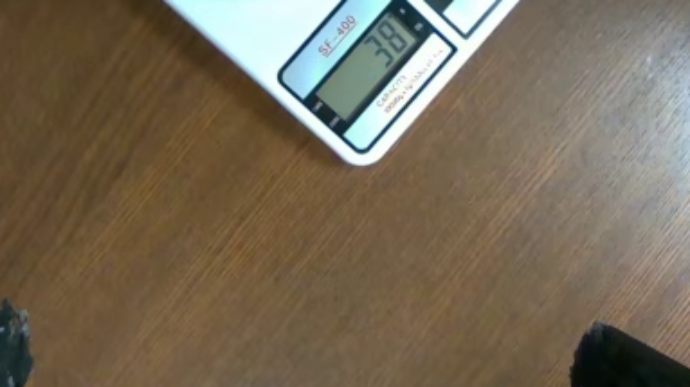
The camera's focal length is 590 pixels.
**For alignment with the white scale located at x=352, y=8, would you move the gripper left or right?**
Right

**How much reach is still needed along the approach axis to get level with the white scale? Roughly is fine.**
Approx. 20cm

